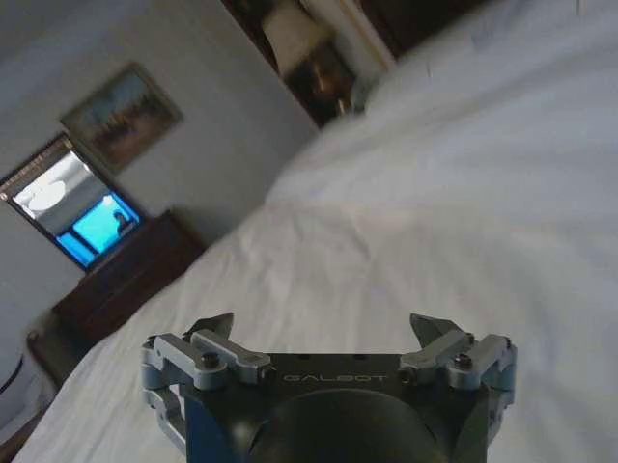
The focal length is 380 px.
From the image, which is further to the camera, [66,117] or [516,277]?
[66,117]

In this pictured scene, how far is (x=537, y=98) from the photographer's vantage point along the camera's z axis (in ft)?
1.325

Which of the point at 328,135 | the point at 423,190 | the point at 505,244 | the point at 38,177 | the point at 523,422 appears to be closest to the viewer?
the point at 523,422

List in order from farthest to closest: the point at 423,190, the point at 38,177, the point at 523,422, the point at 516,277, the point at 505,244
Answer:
the point at 38,177, the point at 423,190, the point at 505,244, the point at 516,277, the point at 523,422

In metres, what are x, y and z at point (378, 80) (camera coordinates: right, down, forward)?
(0.407, -0.854, 2.087)

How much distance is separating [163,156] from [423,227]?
3.141m

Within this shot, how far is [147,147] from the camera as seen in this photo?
322.7cm

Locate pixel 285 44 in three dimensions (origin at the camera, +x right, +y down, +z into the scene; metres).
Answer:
(-0.113, -1.107, 2.193)

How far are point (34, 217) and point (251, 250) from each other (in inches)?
111.48

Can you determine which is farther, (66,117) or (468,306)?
(66,117)

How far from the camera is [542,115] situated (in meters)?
0.390

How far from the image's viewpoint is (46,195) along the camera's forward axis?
9.925ft

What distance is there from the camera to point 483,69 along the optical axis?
588 millimetres

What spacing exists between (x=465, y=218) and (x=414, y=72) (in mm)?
1136

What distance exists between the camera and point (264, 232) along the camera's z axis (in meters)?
1.096

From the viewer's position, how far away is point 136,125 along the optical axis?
318.5cm

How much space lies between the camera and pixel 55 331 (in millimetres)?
2726

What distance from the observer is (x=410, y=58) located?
1.738 m

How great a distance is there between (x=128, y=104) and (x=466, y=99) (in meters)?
3.244

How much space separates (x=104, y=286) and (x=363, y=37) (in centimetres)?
247.4

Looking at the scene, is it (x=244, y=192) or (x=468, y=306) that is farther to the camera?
(x=244, y=192)

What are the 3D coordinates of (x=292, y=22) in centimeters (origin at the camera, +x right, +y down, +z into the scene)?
(-7.2, -121.4, 215.0)

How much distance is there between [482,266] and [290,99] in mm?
3401
